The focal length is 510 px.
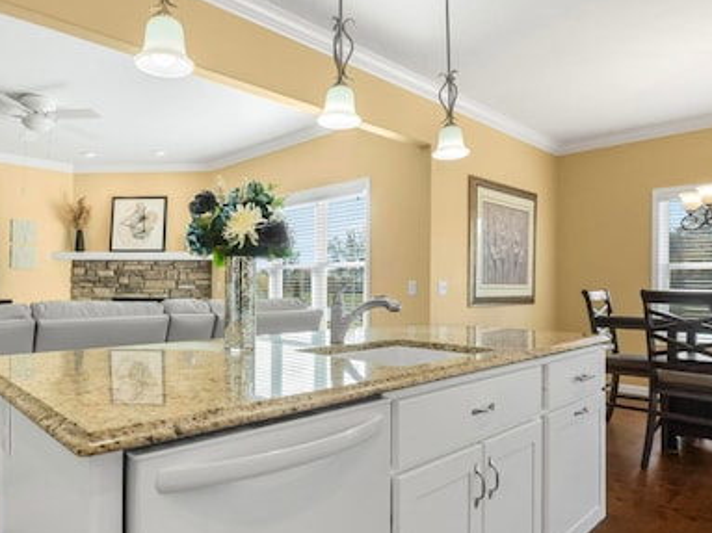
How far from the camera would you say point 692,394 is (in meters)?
3.08

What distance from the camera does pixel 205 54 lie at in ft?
8.14

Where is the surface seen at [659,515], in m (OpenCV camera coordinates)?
(1.38, 1.16, 2.57)

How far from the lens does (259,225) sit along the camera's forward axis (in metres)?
1.53

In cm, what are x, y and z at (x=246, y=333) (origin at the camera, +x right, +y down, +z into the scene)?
(-35, 21, 154)

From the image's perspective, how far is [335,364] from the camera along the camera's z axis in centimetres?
130

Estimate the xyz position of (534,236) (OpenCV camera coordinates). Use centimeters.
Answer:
(167, -27, 530)

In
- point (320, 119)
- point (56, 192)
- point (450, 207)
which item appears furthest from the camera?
point (56, 192)

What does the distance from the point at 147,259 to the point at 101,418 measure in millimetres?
5980

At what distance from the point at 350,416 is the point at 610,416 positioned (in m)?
3.80

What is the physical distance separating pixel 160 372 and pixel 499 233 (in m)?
4.06

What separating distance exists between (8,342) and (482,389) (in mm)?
2297

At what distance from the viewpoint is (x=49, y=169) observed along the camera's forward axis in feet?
19.6

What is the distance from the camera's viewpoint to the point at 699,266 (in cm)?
495

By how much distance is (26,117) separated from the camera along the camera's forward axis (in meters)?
4.00

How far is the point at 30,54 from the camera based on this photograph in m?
3.23

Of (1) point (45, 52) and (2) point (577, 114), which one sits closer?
(1) point (45, 52)

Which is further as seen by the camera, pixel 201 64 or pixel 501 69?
pixel 501 69

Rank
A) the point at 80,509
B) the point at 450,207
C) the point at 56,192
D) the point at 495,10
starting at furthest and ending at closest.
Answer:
the point at 56,192 > the point at 450,207 > the point at 495,10 > the point at 80,509

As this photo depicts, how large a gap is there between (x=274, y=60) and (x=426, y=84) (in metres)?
1.43

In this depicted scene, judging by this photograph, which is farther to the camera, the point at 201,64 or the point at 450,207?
the point at 450,207

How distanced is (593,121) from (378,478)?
4645 millimetres

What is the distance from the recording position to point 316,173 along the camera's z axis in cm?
520
